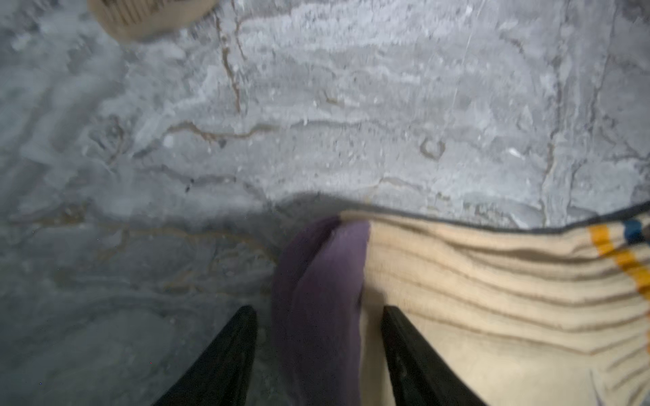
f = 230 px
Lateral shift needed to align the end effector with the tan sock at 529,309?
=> 107mm to the right
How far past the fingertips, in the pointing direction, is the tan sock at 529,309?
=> around 16mm
